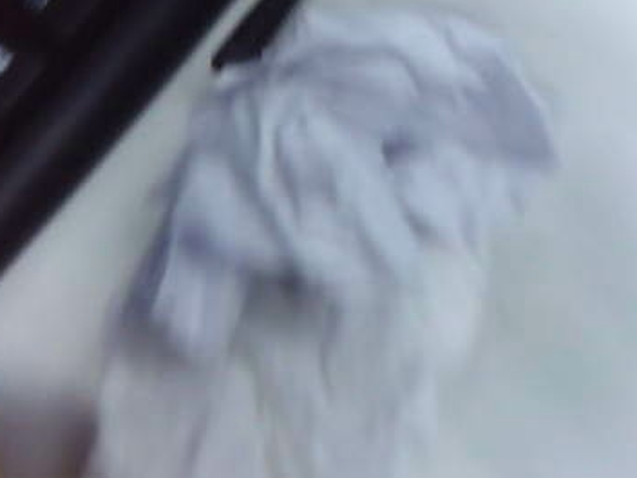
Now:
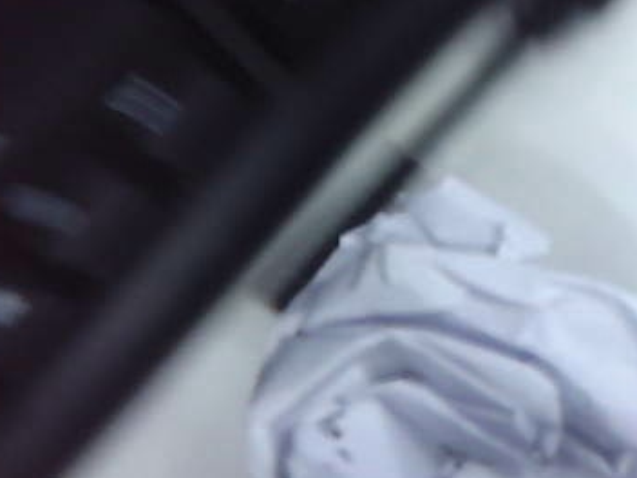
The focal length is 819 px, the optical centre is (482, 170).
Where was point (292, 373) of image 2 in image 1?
[233, 113]
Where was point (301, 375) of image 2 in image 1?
[239, 113]
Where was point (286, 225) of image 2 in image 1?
[222, 12]
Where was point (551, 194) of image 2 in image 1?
out of view
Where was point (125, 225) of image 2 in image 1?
[111, 9]
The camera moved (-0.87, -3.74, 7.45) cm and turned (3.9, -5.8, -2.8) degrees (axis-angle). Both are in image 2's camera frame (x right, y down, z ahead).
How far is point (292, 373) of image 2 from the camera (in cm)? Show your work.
Same point in image 1: (233, 113)
Lens distortion: small
Without the rotation = (233, 113) rotated by (-3.9, 5.8, 2.8) degrees = (323, 160)
Parallax in y = 160 - 373 = -213 px
Pixels from centre = 160 - 170 = -10 px
Depth = (focal length × move down - pixels from centre × move ahead) / parallax = (819 × (-3.74) - (-10) × 7.45) / (-213) = (-3063.06 - (-74.5)) / (-213) = -2988.56 / (-213) = 14.0 cm
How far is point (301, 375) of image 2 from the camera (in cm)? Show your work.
Same point in image 1: (239, 113)
Lens distortion: small
Without the rotation = (239, 113) rotated by (-3.9, 5.8, 2.8) degrees = (329, 160)
Parallax in y = 160 - 375 = -215 px
Pixels from centre = 160 - 170 = -10 px
Depth = (focal length × move down - pixels from centre × move ahead) / parallax = (819 × (-3.74) - (-10) × 7.45) / (-215) = (-3063.06 - (-74.5)) / (-215) = -2988.56 / (-215) = 13.9 cm
